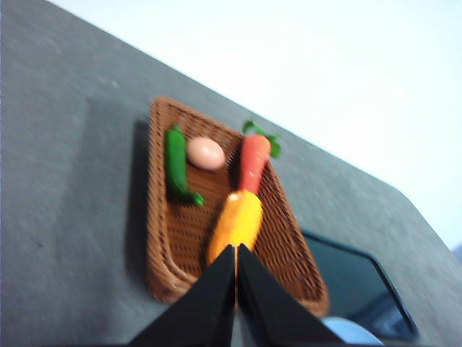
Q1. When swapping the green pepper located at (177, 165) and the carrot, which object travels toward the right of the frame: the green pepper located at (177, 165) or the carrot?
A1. The green pepper.

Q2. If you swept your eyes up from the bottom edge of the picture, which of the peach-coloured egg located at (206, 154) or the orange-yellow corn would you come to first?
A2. The orange-yellow corn.

